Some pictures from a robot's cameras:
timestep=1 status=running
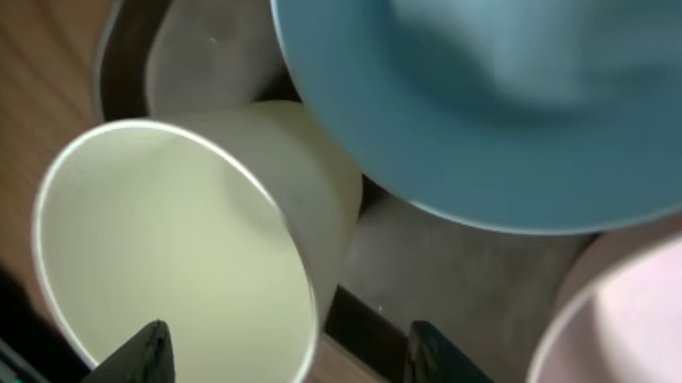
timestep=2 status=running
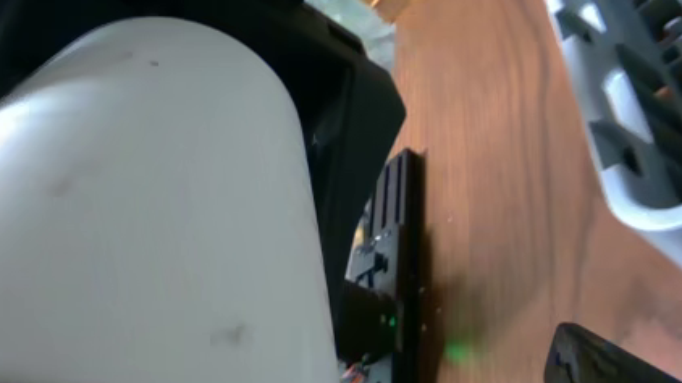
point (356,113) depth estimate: 0.13 m
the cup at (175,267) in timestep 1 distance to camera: 0.16 m
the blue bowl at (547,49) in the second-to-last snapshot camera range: 0.16 m
